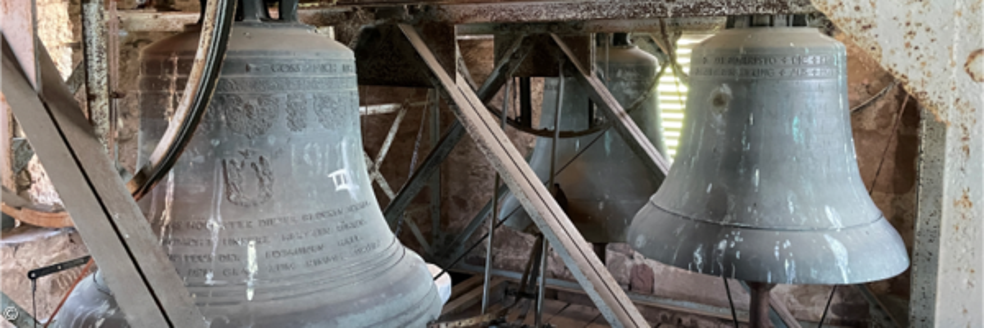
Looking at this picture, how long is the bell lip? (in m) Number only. 1.02
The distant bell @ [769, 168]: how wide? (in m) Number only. 0.96
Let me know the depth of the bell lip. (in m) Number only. 4.29
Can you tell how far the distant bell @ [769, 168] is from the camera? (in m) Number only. 4.43
